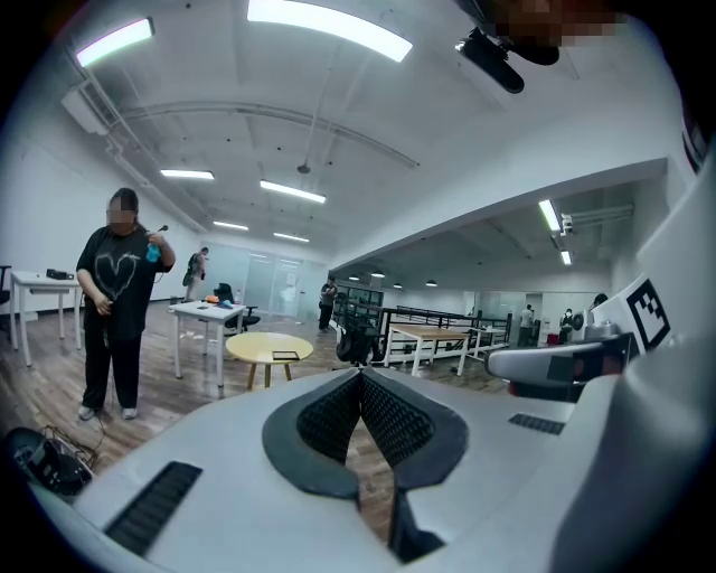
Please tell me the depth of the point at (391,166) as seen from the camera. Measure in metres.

Approx. 2.83 meters

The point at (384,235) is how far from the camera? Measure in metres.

Approx. 3.13 meters

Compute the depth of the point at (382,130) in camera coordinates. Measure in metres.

Approx. 1.92 meters

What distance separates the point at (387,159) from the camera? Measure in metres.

Approx. 2.66 meters

